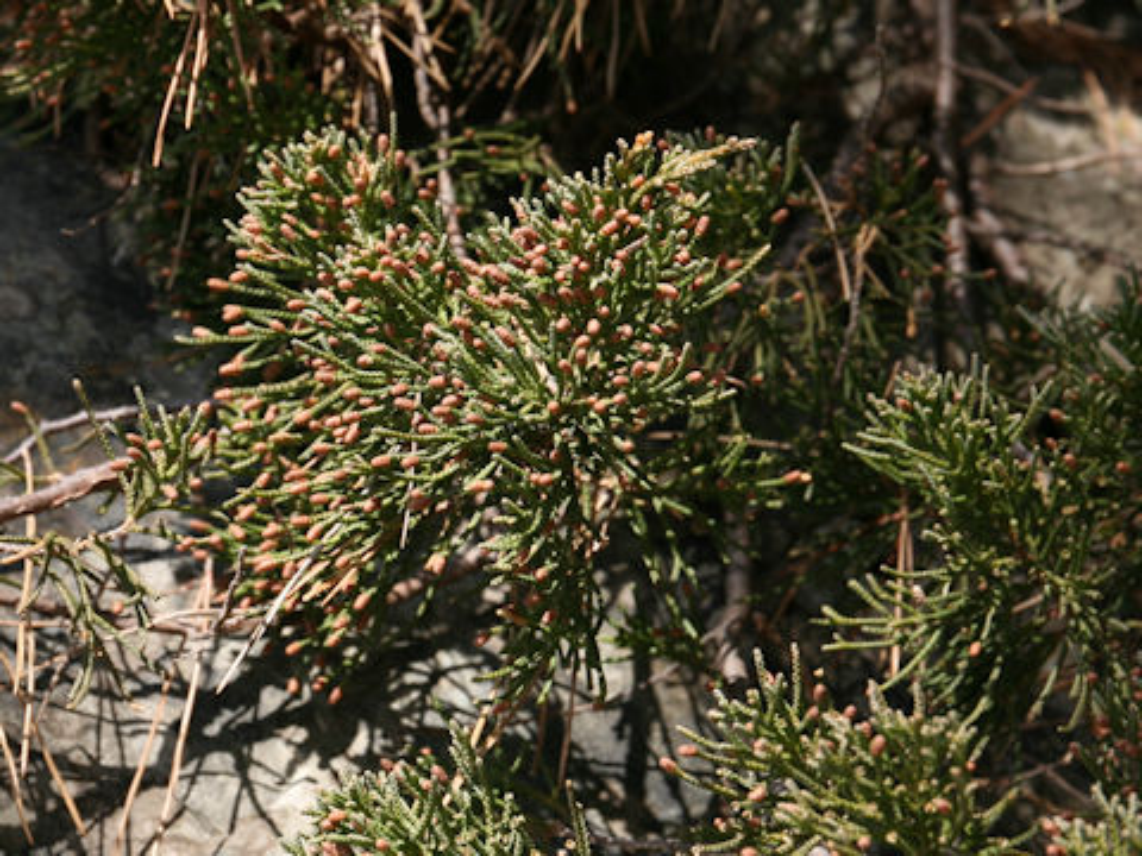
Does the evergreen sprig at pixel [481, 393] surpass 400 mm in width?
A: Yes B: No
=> B
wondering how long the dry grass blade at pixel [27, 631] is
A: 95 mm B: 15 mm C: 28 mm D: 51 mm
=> A
